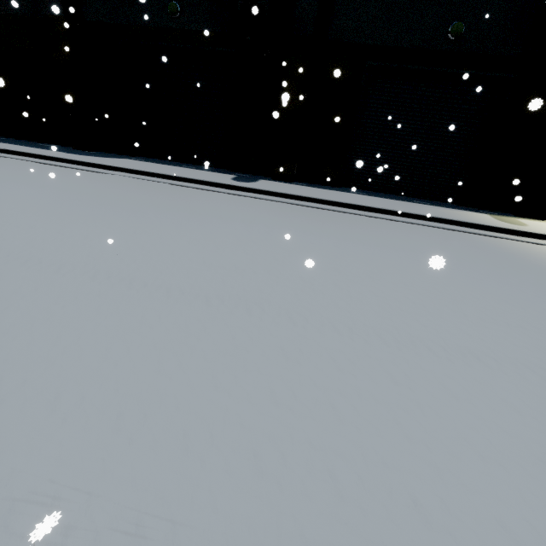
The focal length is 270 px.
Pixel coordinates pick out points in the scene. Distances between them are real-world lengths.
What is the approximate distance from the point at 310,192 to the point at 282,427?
9317mm

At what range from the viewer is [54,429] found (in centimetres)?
230

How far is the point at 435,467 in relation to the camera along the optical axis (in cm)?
237

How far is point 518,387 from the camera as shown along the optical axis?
10.7 feet

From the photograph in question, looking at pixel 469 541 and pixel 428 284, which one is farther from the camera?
pixel 428 284

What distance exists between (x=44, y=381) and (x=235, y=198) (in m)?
7.88

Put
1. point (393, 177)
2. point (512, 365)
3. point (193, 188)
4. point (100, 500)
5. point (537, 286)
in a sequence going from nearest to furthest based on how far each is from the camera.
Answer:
point (100, 500) < point (512, 365) < point (537, 286) < point (193, 188) < point (393, 177)

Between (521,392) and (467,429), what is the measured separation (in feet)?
3.66

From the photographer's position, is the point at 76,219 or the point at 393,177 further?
the point at 393,177

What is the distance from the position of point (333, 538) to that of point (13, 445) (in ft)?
8.30

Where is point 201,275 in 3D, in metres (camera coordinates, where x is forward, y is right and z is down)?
(4.74, -1.24, 0.04)

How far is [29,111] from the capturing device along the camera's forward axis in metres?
13.4

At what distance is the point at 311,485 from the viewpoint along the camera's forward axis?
2.15 metres

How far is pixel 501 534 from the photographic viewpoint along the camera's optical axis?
2006 millimetres

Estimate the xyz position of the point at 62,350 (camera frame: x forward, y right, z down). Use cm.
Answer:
(303, -233, 86)

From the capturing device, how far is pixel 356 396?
2920mm

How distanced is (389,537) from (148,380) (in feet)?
7.90

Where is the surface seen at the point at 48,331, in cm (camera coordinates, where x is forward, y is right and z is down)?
(325, -268, 70)

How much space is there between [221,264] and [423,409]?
3784mm

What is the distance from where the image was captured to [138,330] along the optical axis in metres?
3.43

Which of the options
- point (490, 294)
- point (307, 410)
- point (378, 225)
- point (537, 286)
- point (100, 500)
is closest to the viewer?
point (100, 500)

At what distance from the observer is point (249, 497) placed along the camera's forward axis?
2.04 metres

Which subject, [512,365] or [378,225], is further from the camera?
[378,225]
